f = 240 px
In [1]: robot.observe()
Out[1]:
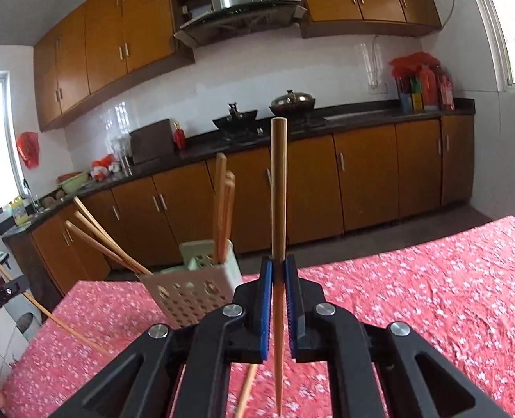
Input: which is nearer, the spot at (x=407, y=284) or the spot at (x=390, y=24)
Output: the spot at (x=407, y=284)
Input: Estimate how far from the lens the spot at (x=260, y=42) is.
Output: 1.57 m
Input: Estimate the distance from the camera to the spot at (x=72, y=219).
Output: 1.44 m
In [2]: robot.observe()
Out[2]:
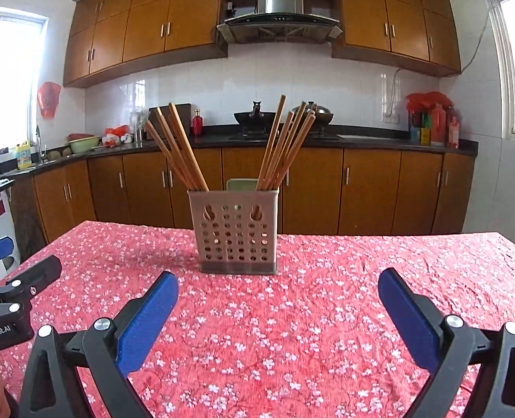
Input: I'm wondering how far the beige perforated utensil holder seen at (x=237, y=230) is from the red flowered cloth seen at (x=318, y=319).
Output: 0.17 m
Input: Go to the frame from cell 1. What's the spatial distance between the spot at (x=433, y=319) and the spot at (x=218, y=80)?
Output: 1.96 m
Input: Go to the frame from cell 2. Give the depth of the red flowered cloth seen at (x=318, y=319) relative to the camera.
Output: 0.28 m
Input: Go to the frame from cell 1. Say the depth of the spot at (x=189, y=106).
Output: 1.80 m
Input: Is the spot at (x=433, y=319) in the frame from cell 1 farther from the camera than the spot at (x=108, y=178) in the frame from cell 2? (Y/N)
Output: N
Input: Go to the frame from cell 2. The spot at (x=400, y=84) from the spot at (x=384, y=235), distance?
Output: 1.38 m
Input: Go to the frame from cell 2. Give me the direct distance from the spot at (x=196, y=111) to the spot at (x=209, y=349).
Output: 1.93 m
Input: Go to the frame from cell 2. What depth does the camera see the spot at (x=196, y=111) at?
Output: 1.85 m
